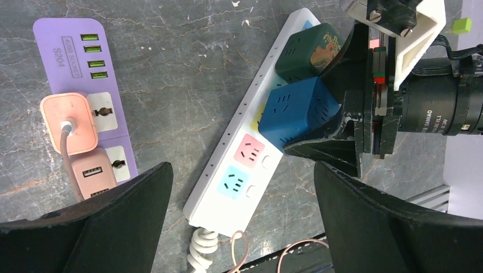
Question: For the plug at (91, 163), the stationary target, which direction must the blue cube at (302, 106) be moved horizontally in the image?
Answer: left

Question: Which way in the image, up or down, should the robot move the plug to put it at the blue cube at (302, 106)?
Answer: up

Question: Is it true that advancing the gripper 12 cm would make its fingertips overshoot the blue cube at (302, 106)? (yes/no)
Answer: yes

